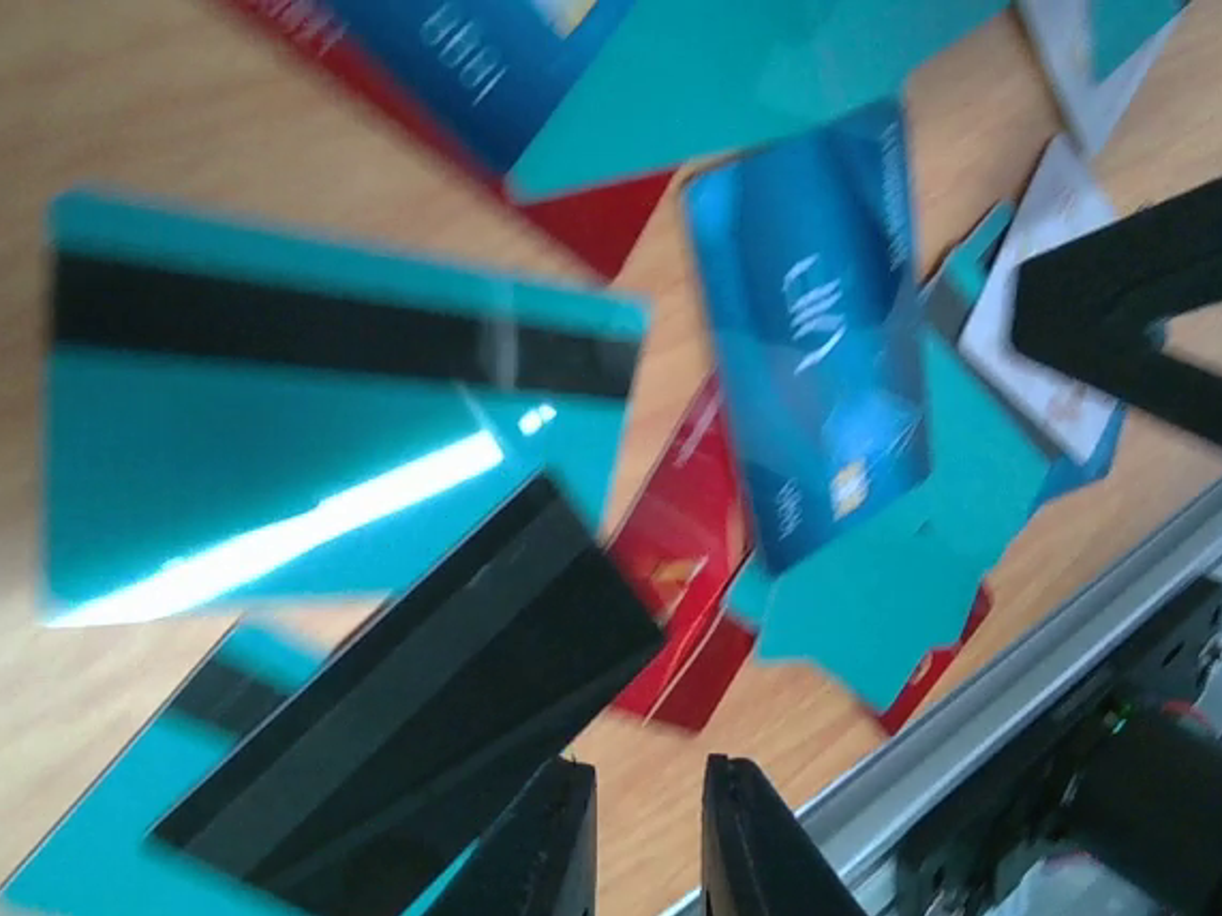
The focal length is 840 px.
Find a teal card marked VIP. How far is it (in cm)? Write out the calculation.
Position in the image: (292, 416)
Endpoints: (45, 407), (622, 428)
Size in the image = sqrt((622 - 45)^2 + (428 - 407)^2) = 577 px
Actual size ≈ 8.4 cm
Distance = focal length * actual size / size in the image = 840 * 8.4 / 577 = 12.2 cm
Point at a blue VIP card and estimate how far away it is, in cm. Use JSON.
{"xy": [801, 223], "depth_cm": 15.5}
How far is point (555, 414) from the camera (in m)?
0.141
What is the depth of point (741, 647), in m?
0.192
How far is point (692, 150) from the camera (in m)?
0.137
